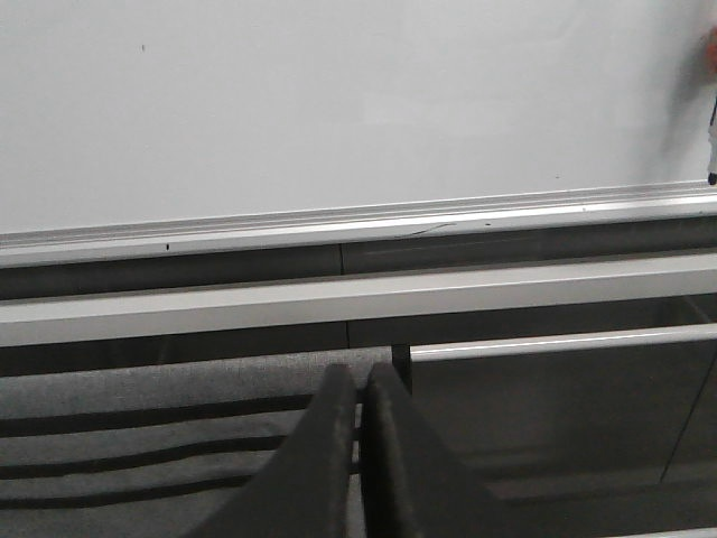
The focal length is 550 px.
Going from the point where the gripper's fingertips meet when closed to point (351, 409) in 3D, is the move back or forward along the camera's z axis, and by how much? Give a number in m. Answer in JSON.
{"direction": "back", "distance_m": 0.025}

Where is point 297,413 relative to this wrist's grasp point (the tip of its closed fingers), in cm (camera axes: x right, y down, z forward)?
(-4.0, 7.7, 24.9)

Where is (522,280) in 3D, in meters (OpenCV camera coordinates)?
(0.091, 0.019, 0.309)

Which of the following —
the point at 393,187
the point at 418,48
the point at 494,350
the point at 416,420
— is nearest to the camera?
the point at 416,420

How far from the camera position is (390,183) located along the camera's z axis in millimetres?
275

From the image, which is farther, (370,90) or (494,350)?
(494,350)

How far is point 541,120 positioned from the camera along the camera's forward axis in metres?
0.259

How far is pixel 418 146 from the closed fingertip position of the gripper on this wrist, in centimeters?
17.1

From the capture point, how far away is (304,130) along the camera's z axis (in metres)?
0.257

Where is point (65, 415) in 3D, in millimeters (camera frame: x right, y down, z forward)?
(-189, 109, 359)

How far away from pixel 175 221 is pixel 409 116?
0.129 metres

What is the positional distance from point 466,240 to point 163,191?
16.0cm

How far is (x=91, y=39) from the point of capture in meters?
0.231

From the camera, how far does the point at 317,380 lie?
0.352m

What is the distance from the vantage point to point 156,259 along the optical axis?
11.90 inches

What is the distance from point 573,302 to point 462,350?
7.2 cm

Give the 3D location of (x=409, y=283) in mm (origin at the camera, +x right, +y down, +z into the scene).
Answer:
(29, 21, 313)

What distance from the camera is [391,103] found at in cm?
25.1

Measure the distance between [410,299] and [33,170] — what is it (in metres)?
0.202

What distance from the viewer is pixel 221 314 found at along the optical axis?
12.35 inches

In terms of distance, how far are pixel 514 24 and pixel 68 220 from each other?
0.231 m

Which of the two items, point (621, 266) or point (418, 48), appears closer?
point (418, 48)

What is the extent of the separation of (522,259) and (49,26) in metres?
0.257

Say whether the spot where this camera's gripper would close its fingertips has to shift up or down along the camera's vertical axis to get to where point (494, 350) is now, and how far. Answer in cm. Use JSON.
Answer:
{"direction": "down", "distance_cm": 3.2}

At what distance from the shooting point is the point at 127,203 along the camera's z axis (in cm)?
27.7

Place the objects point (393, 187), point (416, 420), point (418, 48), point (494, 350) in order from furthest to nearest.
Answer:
point (494, 350) → point (393, 187) → point (418, 48) → point (416, 420)

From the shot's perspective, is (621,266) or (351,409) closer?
(351,409)
